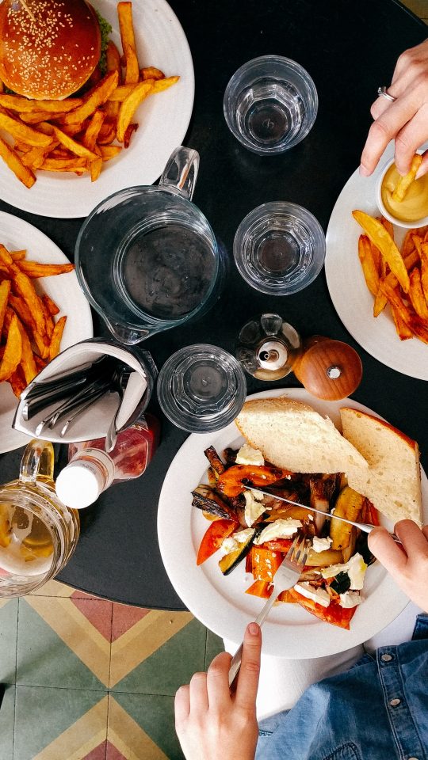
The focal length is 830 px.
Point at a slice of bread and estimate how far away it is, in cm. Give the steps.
Location: (298, 437)
Opposite edges: (241, 412), (368, 469)
Size in pixels = sqrt((368 - 241)^2 + (469 - 412)^2) = 139 px
Real size ≈ 13.3 cm
Distance = focal length * real size / size in pixels = 830 * 13.3 / 139 = 79.4 cm
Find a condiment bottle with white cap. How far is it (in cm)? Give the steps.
Location: (105, 465)
Opposite edges: (57, 495), (158, 428)
Size in pixels = sqrt((158 - 57)^2 + (495 - 428)^2) = 121 px
Real size ≈ 10.7 cm
Distance = focal length * real size / size in pixels = 830 * 10.7 / 121 = 73.4 cm
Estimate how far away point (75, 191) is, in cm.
76.9
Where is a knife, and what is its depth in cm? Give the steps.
Location: (327, 514)
Opposite edges: (248, 486), (400, 541)
Size in pixels = sqrt((400 - 248)^2 + (541 - 486)^2) = 162 px
Real size ≈ 14.6 cm
Distance = focal length * real size / size in pixels = 830 * 14.6 / 162 = 74.8 cm
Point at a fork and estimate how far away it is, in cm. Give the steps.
Location: (280, 586)
Opposite edges: (229, 685), (305, 538)
Size in pixels = sqrt((305 - 229)^2 + (685 - 538)^2) = 165 px
Real size ≈ 16.0 cm
Distance = focal length * real size / size in pixels = 830 * 16.0 / 165 = 80.5 cm
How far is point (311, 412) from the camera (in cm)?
77.7
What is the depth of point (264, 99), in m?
0.789
